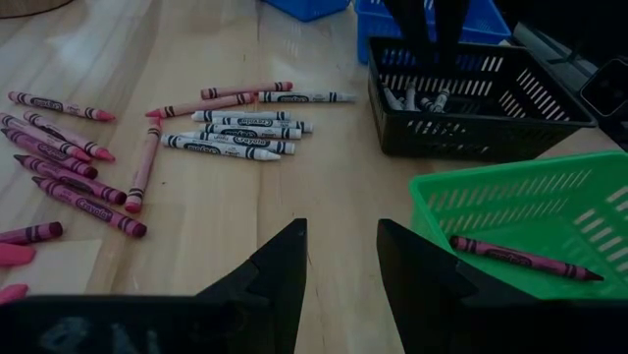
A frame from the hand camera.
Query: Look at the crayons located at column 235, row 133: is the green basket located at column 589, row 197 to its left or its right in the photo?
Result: right
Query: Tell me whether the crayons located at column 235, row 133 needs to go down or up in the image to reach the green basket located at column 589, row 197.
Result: down
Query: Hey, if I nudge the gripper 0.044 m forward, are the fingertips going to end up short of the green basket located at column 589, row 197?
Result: yes
